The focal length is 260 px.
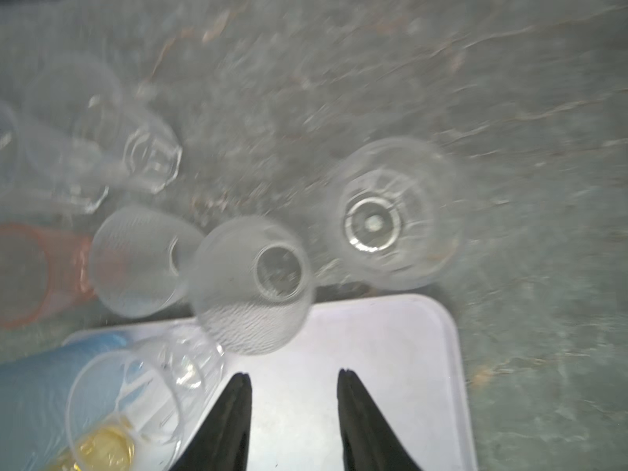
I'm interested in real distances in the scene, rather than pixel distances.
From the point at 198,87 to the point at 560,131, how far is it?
33.5 cm

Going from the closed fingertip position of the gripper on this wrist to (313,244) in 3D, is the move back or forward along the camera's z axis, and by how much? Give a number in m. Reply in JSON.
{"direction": "forward", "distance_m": 0.157}

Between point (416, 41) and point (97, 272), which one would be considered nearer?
point (97, 272)

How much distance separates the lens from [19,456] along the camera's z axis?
5.48 inches

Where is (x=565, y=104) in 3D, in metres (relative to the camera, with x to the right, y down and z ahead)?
(0.213, -0.105, 0.244)

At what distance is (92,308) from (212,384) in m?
0.150

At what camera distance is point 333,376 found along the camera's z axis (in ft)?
0.795

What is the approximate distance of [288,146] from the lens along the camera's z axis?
25.6cm

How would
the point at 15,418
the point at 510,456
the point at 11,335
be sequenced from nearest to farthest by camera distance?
the point at 15,418 → the point at 510,456 → the point at 11,335

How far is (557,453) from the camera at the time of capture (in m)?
0.234

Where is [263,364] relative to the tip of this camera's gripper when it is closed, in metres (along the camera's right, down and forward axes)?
(-0.040, 0.064, 0.152)

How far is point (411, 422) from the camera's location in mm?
237

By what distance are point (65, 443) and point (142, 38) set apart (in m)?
0.350

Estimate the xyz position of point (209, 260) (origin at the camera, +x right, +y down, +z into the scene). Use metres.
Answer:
(-0.065, 0.015, 0.157)

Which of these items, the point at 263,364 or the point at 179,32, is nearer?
the point at 263,364

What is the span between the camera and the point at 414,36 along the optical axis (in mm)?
253

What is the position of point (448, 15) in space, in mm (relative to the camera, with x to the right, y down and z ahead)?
(123, -190, 252)

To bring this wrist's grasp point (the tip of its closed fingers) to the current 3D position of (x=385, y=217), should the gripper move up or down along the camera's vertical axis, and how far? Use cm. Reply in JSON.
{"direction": "up", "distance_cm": 6.5}

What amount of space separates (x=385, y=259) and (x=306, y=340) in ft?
0.329

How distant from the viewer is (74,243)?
8.39 inches

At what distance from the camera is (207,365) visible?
24.9 cm

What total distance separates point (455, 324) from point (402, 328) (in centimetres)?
4.5

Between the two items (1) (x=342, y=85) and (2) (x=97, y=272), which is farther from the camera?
(1) (x=342, y=85)

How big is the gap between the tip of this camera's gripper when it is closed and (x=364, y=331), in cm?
16.0

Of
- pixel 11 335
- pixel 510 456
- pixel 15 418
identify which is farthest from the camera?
pixel 11 335

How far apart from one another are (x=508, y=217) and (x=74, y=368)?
0.374m

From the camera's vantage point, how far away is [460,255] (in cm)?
24.4
